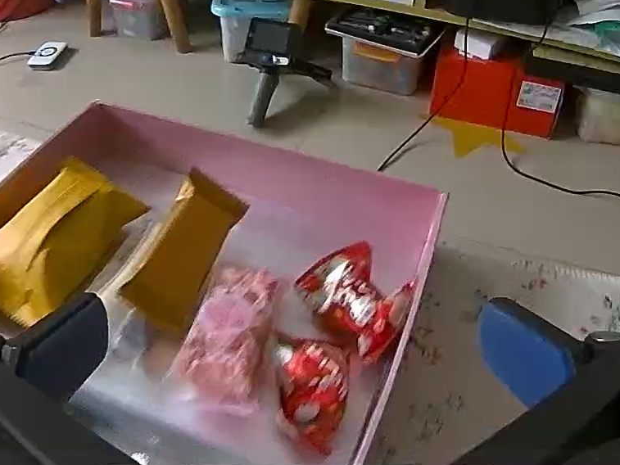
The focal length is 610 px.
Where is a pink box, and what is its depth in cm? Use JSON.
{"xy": [308, 208], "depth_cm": 39.1}
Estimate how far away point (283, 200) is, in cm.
39.5
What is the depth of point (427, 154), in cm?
98.4
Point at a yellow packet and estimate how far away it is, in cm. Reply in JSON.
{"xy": [62, 234], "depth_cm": 31.6}
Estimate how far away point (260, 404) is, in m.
0.265
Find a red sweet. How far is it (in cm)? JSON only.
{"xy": [336, 286], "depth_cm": 31.8}
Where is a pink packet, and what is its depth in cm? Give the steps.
Position in the image: (222, 352)
Opposite edges: (191, 327), (265, 342)
Size in the image = √((265 - 191)² + (342 - 327)²) = 76 px
Actual size ≈ 3.7 cm
Depth = focal length · actual size / size in the image = 610 · 3.7 / 76 = 29.7 cm
